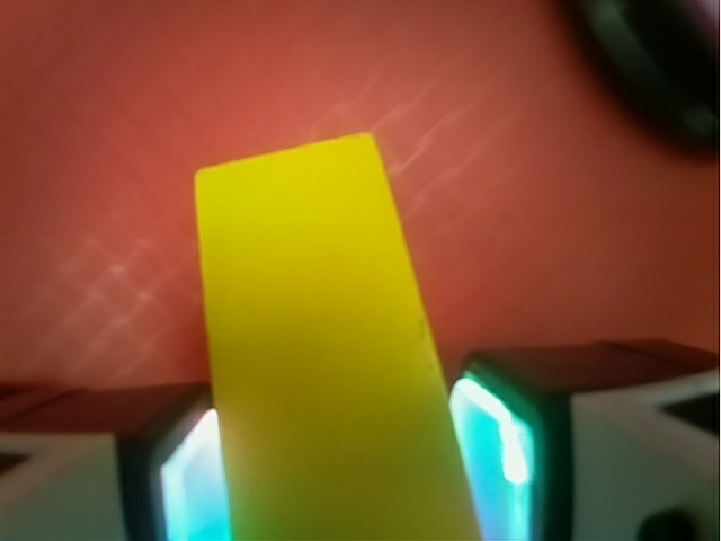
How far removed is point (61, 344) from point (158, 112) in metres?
0.064

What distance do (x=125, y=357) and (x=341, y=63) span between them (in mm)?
91

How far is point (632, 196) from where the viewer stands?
9.6 centimetres

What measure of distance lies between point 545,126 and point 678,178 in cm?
4.4

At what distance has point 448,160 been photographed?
94 mm

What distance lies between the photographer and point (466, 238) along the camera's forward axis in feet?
0.311

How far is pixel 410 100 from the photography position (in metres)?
0.092

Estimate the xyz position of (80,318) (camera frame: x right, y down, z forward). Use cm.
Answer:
(-6.6, 1.1, 9.1)

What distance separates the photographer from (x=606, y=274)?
0.097 meters

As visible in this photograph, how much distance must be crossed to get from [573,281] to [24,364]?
0.482 feet

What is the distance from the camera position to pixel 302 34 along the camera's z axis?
0.089m

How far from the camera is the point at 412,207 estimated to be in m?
0.094

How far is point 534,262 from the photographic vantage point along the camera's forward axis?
0.315 ft

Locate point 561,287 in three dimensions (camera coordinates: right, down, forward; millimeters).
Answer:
(58, 3, 97)

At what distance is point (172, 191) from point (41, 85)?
0.046 metres

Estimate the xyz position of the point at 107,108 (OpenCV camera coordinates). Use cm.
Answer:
(-5.9, -4.2, 8.8)

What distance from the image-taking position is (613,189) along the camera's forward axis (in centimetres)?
9.6

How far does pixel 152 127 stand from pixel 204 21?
0.029 metres
